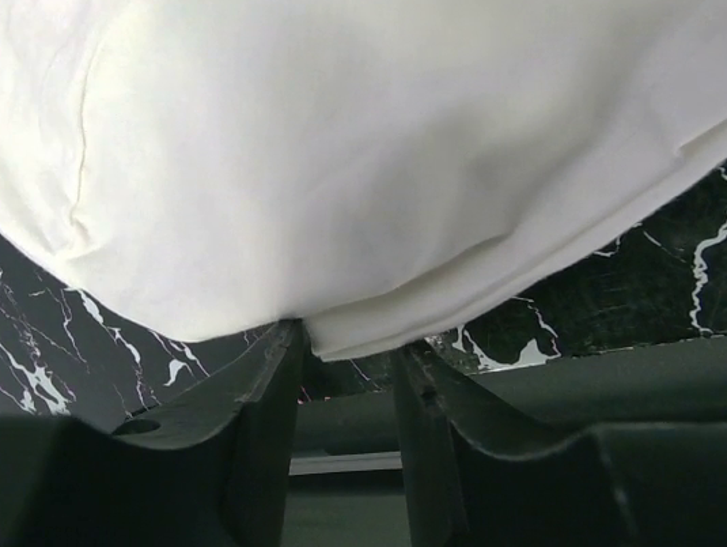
Input: Tell me which of the spot at pixel [314, 430] and the spot at pixel [246, 26] is more distant from the lens.
Output: the spot at pixel [314, 430]
Input: Find out if the spot at pixel [41, 183] is farther than 0.45 m from the camera
Output: no
Input: What's the distance between the spot at pixel [41, 183] and the spot at pixel [314, 430]?
Output: approx. 0.133 m
